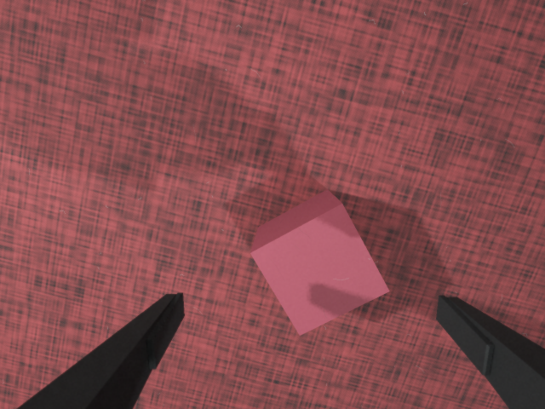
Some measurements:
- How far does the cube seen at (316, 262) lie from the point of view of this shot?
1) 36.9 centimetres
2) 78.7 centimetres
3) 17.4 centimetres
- 3
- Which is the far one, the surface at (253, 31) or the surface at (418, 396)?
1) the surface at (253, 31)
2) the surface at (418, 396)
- 2
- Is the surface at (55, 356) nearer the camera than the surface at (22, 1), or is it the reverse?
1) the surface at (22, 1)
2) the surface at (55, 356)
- 1
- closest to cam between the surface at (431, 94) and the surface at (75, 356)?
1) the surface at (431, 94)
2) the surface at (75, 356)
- 1
